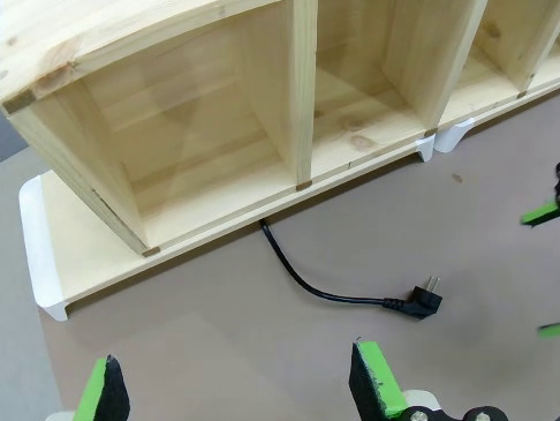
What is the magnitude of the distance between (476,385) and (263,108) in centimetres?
41.3

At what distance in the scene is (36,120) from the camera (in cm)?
23.1

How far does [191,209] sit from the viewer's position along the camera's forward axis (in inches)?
18.46

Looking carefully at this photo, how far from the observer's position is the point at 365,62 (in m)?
0.550

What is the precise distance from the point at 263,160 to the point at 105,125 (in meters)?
0.199

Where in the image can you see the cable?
(309, 285)

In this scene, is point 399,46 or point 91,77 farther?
point 399,46

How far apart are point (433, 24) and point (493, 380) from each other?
41.2 cm

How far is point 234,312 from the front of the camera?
48.4 cm

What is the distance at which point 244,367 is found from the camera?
0.456m

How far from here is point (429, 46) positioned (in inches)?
16.53

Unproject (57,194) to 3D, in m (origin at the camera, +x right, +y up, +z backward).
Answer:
(-0.301, 0.025, -0.510)

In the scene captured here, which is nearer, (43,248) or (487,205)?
(43,248)

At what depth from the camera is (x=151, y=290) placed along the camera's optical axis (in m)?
0.499

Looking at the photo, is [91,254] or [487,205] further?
[487,205]

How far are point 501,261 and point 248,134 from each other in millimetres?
368

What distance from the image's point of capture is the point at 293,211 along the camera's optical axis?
0.536 m

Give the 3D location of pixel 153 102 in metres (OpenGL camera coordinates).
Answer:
(-0.160, 0.140, -0.506)
